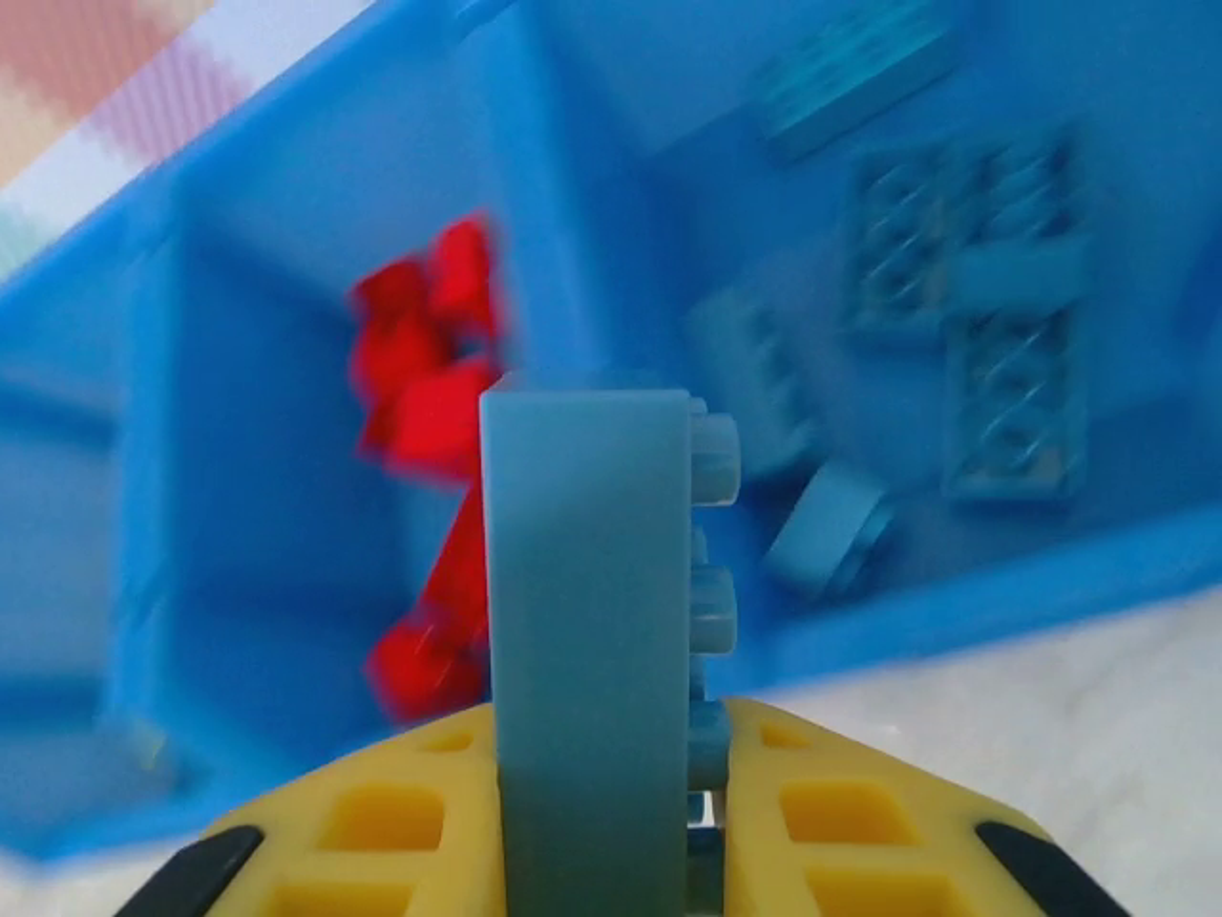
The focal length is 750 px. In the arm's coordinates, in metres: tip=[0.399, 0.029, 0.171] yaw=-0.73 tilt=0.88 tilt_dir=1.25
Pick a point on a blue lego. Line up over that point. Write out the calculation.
Blue lego: pixel (837, 520)
Going straight down, the gripper lands at: (844, 726)
Offset right in the picture ~ 0.010 m
Offset up in the picture ~ 0.056 m
Picture right, in the arm's axes = (cos(yaw), sin(yaw)) = (cos(-0.73), sin(-0.73)) = (0.745, -0.667)
Picture up, in the arm's axes = (-sin(yaw), cos(yaw)) = (0.667, 0.745)
Move = offset right * picture right + offset up * picture up = 0.010 * (0.745, -0.667) + 0.056 * (0.667, 0.745) = (0.045, 0.035) m
Goal = tip + move = (0.399, 0.029) + (0.045, 0.035) = (0.444, 0.064) m
Distance to move = sqrt(0.045**2 + 0.035**2) = 0.057 m
Already lined up (within 0.02 m)? 0.057 >= 0.02, so no
